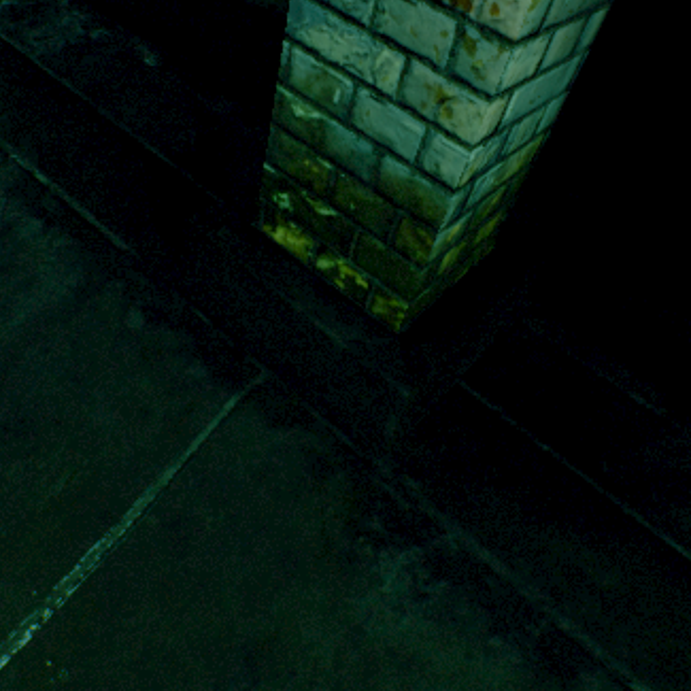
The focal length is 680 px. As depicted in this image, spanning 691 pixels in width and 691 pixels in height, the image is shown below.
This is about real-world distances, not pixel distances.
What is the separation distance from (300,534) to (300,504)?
5cm

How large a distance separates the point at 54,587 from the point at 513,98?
124 cm

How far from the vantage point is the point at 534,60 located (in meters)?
1.02

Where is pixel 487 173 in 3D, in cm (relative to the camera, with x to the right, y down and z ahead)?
(27, -32, 121)

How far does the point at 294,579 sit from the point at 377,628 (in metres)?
0.17

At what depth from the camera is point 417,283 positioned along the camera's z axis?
1292 mm

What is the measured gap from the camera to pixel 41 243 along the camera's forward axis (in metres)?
1.69

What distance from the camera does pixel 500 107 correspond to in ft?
3.39

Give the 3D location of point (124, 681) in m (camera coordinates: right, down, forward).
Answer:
(-0.38, 0.57, 1.36)

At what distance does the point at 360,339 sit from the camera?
4.47 feet

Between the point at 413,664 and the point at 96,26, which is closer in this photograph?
the point at 413,664

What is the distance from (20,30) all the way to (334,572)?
2070mm

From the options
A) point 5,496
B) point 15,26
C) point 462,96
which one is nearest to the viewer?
point 462,96

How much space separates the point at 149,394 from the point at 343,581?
21.9 inches

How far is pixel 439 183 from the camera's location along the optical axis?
113 cm

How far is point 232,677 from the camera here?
4.44 feet

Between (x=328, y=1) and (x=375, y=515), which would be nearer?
(x=328, y=1)

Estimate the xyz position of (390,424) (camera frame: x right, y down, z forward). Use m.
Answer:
(0.09, 0.14, 1.38)

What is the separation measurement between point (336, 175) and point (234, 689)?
3.07 feet

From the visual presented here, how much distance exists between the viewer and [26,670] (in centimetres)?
138

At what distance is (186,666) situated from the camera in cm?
136

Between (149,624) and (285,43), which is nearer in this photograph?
(285,43)

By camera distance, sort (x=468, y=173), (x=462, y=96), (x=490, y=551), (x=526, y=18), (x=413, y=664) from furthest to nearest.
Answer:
1. (x=490, y=551)
2. (x=413, y=664)
3. (x=468, y=173)
4. (x=462, y=96)
5. (x=526, y=18)
